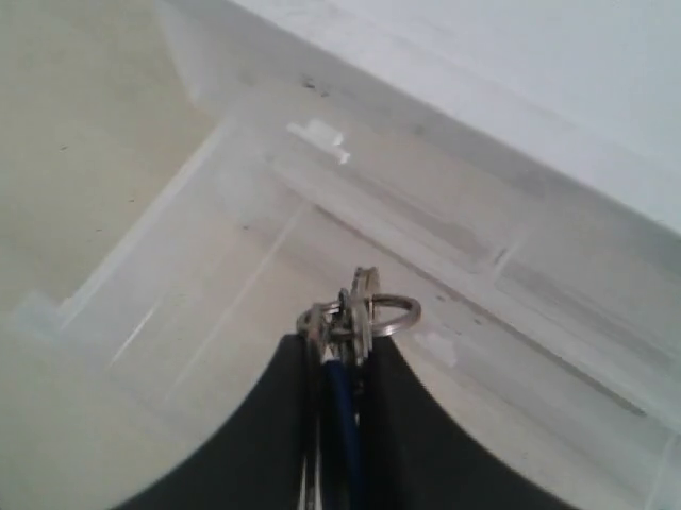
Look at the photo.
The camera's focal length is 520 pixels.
Let me check the distance from point (455, 304) to point (389, 377). Use centimeters. Number only.
=> 29.9
How distant is point (232, 79) from point (338, 116)? Use centimeters. Number only.
=> 6.3
Tell me how far into the scene point (338, 116) sits, measured from the camera. Use centimeters. Number only.
=> 21.9
Am I right that point (122, 321) is closer to the camera than point (389, 377), or not? Reply YES or NO.
=> NO.
